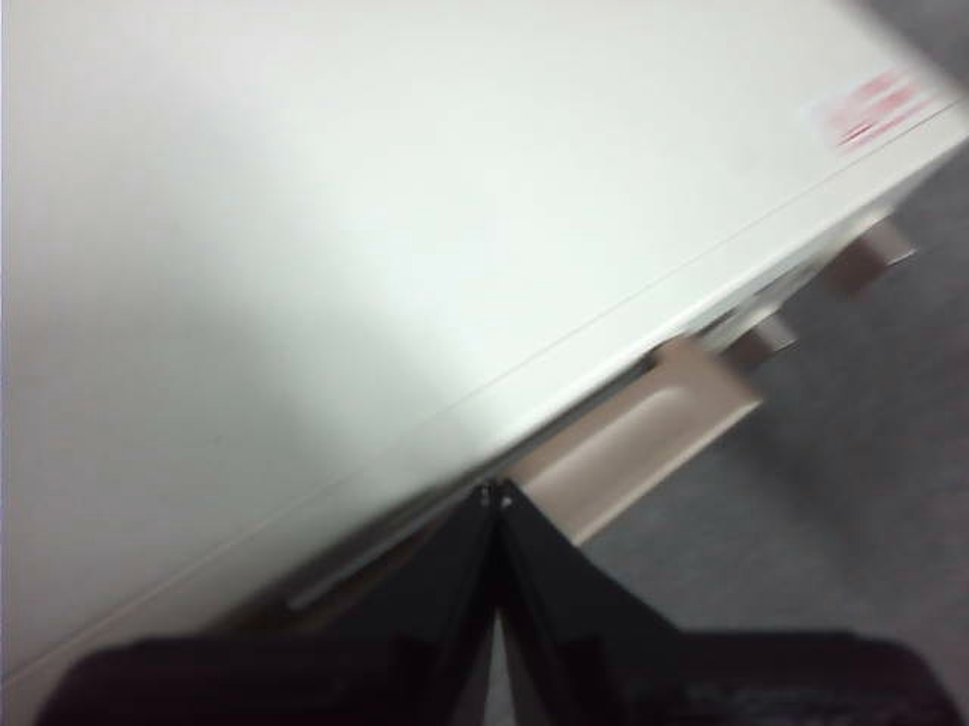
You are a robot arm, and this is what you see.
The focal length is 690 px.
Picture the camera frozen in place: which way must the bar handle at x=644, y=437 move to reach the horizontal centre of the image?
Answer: left
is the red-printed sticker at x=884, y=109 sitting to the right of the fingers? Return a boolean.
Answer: true
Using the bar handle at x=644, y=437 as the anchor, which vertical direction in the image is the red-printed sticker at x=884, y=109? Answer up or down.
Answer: up
